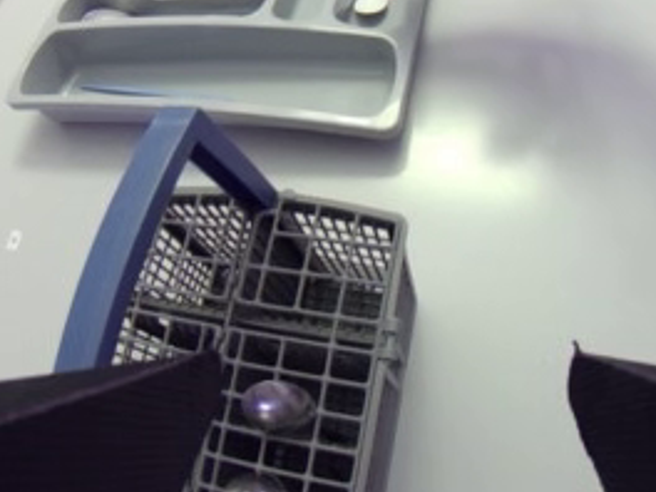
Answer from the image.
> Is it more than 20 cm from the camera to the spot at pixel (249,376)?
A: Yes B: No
A
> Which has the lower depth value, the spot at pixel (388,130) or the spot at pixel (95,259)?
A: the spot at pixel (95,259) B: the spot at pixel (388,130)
A
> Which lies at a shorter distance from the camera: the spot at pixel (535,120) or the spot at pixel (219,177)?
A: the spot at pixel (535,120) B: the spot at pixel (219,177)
B
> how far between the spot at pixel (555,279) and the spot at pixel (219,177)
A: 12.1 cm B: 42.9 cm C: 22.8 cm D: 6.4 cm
C
